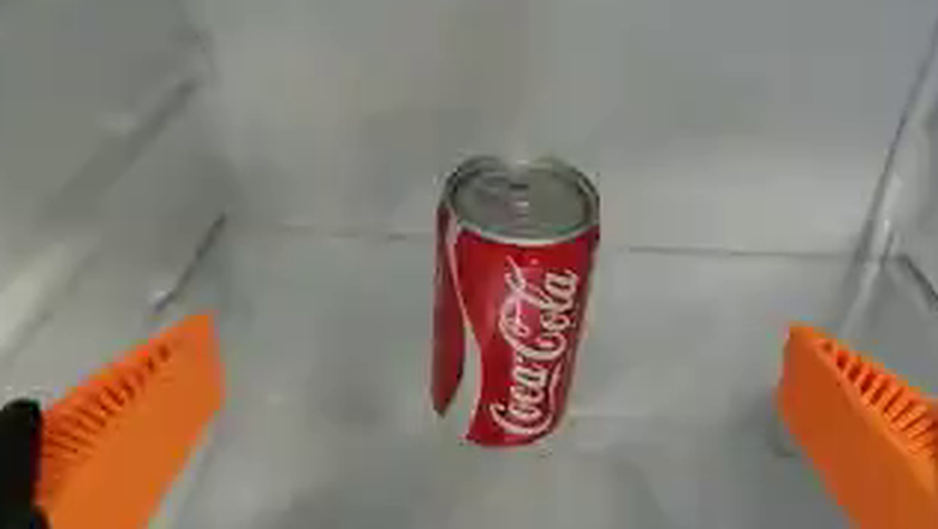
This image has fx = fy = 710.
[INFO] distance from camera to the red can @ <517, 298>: 25.7 centimetres.
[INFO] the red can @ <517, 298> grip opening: 5.8 centimetres.
